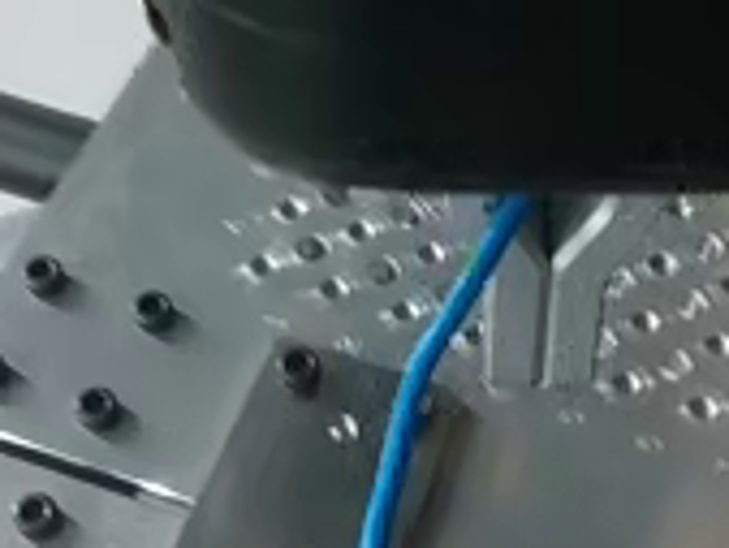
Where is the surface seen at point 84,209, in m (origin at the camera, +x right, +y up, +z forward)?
(-0.076, 0.018, 0.363)

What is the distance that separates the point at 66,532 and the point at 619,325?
5.82 inches

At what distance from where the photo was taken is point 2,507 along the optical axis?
313 millimetres

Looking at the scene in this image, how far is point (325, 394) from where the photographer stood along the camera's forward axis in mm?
326

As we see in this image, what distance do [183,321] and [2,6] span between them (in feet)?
0.68

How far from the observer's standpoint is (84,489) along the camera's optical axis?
0.32 metres

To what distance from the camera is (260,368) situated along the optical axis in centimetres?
33.0

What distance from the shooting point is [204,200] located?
36.6cm

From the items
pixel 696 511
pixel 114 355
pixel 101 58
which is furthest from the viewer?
pixel 101 58

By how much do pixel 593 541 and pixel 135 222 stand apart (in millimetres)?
149

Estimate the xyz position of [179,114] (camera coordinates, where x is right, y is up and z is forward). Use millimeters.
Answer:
(-54, 46, 383)

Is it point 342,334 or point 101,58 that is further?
point 101,58

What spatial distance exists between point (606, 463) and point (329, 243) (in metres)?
0.10

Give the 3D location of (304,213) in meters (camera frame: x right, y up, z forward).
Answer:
(-0.017, 0.017, 0.364)

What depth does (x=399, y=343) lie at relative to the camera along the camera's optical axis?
1.114 ft

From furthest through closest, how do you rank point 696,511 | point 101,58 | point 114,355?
point 101,58, point 114,355, point 696,511

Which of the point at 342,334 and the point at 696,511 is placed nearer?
the point at 696,511

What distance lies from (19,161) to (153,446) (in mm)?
133

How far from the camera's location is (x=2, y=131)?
41.9 centimetres

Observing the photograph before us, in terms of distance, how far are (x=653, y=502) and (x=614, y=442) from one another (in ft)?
0.06

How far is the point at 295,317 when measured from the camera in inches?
13.53

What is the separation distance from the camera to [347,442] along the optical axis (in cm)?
31.9
